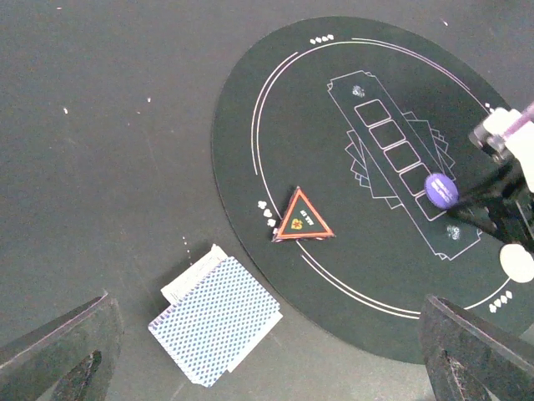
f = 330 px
> So that the arms' paths don't cross, which object should the right-hand arm in the image handle, the red triangle or the purple disc located at (440,188)?
the purple disc
> If you cropped rows off the bottom of the photo one at a time, which of the white disc located at (516,261) or the purple disc located at (440,188) would disappear first?
the white disc
> From the camera's viewpoint, on which side of the white disc located at (516,261) is the red triangle not located: left or right?
right
